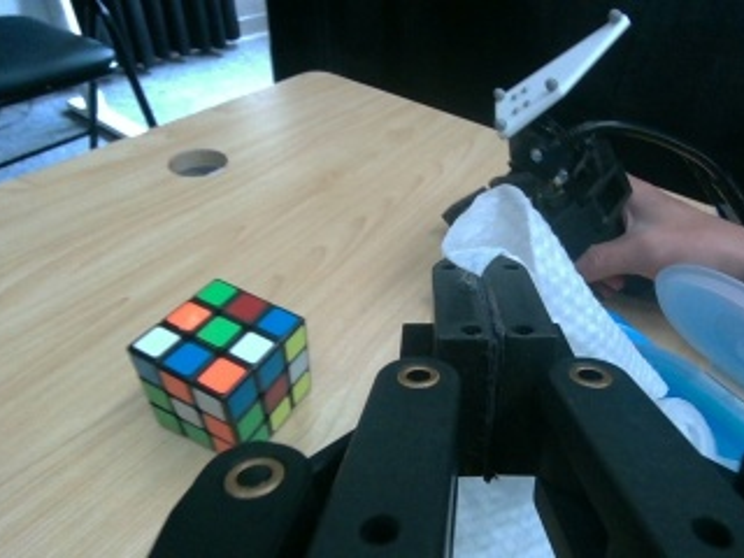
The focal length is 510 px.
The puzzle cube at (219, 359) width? 87 mm, roughly.
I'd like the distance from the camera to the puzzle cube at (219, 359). It's 220 mm away.
